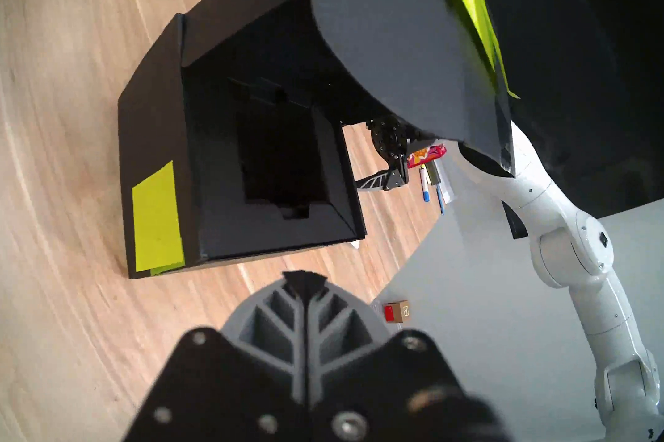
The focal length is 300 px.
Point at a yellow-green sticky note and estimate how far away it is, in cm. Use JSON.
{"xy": [156, 227], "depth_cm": 23.7}
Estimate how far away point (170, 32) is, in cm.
24.1
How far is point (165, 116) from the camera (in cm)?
24.0
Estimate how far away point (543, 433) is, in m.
1.394
